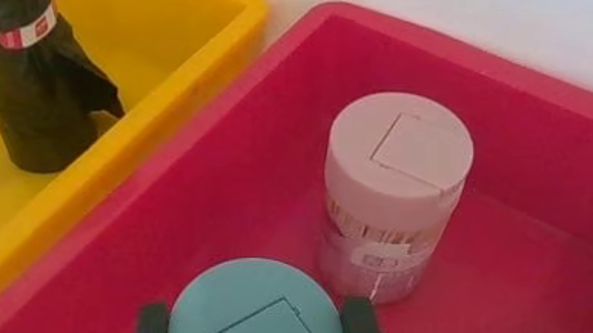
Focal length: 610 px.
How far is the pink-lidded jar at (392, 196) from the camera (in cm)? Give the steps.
Real span ≈ 4.5 cm
Edges: (324, 186), (455, 207)
Span in the image = √((455 − 324)² + (207 − 186)²) = 133 px
Distance = focal length × real span ÷ span in the image = 610 × 4.5 ÷ 133 = 20.6 cm
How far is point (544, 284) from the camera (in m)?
0.259
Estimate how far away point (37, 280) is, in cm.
19.5
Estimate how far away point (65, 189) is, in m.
0.218
